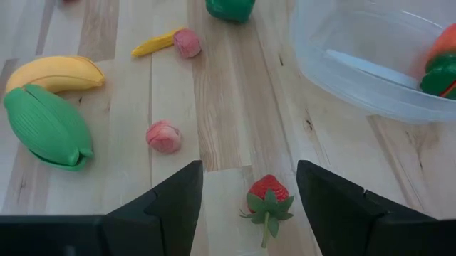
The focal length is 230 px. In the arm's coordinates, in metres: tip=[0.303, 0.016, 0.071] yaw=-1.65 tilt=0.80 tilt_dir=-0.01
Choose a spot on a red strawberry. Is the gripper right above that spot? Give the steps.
Red strawberry: pixel (268, 195)
Spot straight below the gripper: (250, 192)
Offset right in the image ≈ 0.012 m
Offset up in the image ≈ -0.003 m
Image right, in the arm's axes = (cos(yaw), sin(yaw)) = (cos(-1.65), sin(-1.65)) = (-0.079, -0.997)
Image up, in the arm's axes = (-sin(yaw), cos(yaw)) = (0.997, -0.079)
Move = offset right · image right + offset up · image up = 0.012 · (-0.079, -0.997) + (-0.003) · (0.997, -0.079) = (-0.004, -0.012) m
Target = tip + move = (0.303, 0.016) + (-0.004, -0.012) = (0.299, 0.004) m
Length of the move = √((-0.004)² + (-0.012)²) = 0.013 m
Lined up (within 0.02 m)? 0.013 < 0.02, so yes
